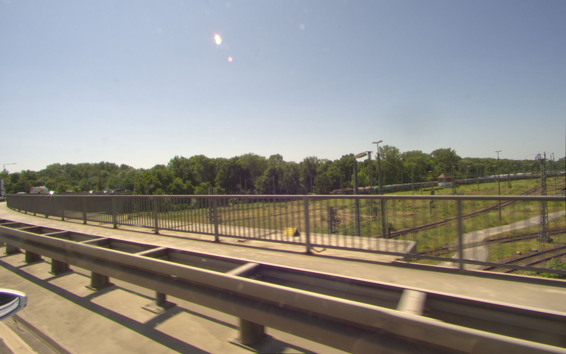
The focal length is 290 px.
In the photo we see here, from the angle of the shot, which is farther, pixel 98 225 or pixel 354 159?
pixel 354 159

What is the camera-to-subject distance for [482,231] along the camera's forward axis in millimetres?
48265

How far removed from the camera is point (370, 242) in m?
44.3

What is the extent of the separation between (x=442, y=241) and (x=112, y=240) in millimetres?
43594

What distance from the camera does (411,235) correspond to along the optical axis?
4093cm

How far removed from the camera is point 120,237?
7.76m

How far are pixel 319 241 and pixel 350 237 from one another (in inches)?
243

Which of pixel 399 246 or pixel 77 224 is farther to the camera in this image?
pixel 399 246

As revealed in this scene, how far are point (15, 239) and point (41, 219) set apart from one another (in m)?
10.5

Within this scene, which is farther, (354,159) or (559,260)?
(559,260)

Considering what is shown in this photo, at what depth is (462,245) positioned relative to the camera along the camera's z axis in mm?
38904

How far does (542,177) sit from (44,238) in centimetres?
5038

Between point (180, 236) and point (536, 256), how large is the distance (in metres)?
40.1

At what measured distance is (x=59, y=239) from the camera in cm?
466

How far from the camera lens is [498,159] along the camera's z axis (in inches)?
2063

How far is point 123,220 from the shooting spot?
885cm

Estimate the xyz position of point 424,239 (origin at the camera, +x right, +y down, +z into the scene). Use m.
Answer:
(20.33, 7.86, 41.64)

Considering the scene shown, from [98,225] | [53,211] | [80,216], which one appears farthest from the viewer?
[53,211]

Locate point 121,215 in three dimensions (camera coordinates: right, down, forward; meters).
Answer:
(-5.01, 0.99, 8.95)

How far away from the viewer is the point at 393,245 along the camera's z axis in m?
38.0

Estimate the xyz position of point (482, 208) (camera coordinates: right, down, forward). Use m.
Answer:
(53.15, 6.63, 77.22)

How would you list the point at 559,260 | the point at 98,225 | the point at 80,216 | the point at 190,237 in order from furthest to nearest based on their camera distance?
the point at 559,260 → the point at 80,216 → the point at 98,225 → the point at 190,237

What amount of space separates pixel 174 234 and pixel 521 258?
126 ft
